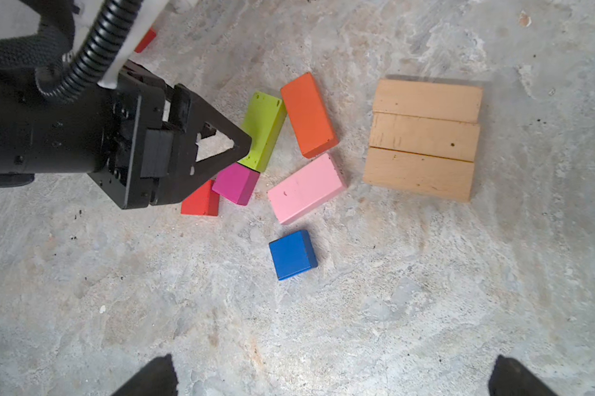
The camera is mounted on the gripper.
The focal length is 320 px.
1. Which of these is nearer to the robot's fingertips: the blue cube at 291,249 or the magenta cube at 237,179?
the blue cube
